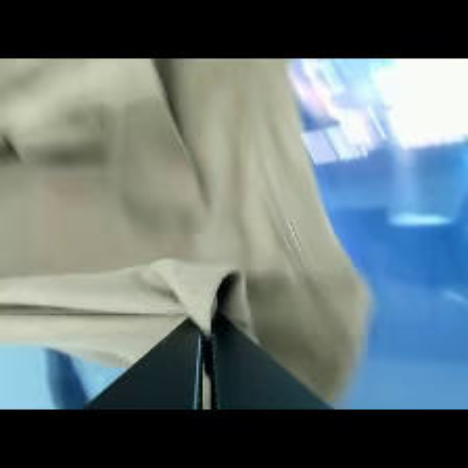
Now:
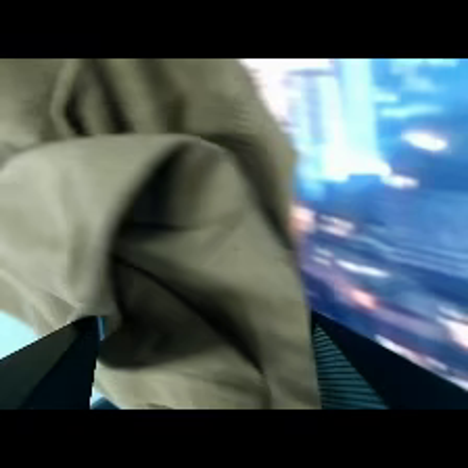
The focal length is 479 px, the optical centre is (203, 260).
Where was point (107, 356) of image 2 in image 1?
moved
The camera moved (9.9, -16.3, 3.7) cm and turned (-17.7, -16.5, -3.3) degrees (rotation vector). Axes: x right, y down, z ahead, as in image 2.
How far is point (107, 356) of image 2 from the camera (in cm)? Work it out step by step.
In image 1: it moved, so can't triangulate
Estimated depth ≈ 19.9 cm
